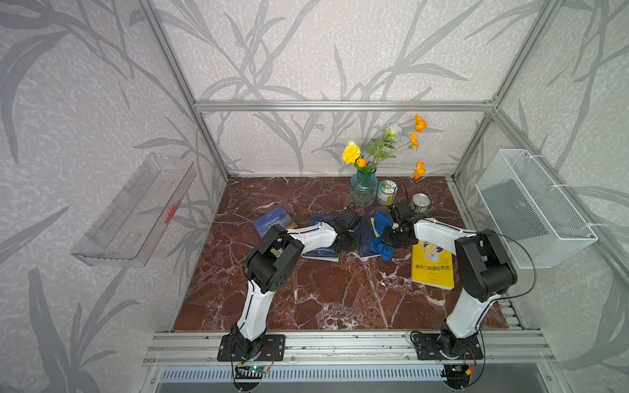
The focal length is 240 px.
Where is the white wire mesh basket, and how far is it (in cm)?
(551, 234), 60.1 cm
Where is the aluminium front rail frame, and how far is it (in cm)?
(503, 348), 77.3 cm
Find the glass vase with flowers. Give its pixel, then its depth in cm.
(364, 185), 104.2 cm
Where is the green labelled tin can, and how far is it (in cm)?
(388, 188), 106.8 cm
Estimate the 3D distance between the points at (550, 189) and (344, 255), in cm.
69.0
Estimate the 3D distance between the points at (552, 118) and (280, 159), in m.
1.042
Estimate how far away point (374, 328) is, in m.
0.792
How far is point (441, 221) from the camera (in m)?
1.068
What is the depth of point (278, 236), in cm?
55.2
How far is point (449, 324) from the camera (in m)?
0.655
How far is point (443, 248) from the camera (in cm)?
60.6
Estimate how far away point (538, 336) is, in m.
0.789
